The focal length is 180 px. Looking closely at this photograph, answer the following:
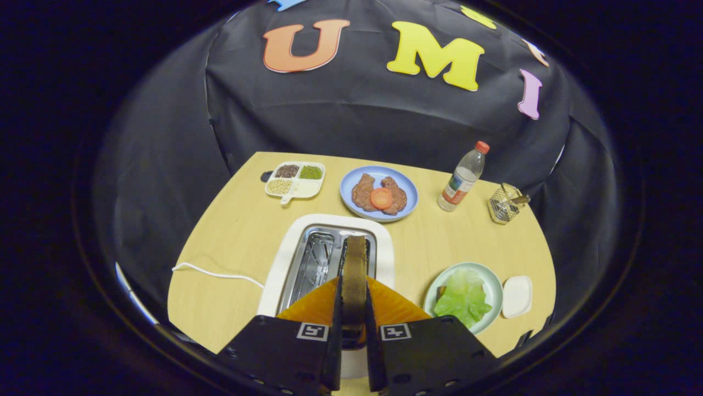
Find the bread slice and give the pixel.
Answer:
(353, 275)

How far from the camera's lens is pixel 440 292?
258mm

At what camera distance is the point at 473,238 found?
0.384 m

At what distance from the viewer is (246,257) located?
28.4 centimetres

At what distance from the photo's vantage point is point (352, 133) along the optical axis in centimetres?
61.4

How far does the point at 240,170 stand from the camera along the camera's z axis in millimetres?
473

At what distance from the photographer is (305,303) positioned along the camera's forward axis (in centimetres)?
9.0

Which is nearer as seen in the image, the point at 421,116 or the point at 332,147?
the point at 421,116

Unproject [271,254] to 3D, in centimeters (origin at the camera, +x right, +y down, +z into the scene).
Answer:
(-16.6, 11.8, 30.2)

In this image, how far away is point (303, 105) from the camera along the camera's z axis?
20.27 inches

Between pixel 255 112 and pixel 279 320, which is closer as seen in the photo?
pixel 279 320

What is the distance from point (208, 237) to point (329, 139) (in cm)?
55.1

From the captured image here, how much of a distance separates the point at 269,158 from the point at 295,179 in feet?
0.659

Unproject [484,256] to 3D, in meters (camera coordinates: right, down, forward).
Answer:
(0.323, 0.160, 0.340)

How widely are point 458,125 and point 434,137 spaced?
127 millimetres

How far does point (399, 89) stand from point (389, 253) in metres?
0.603

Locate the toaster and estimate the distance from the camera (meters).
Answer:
(286,258), 0.147 meters

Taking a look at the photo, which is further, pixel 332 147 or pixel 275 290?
pixel 332 147

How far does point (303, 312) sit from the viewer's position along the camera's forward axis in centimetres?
8.0
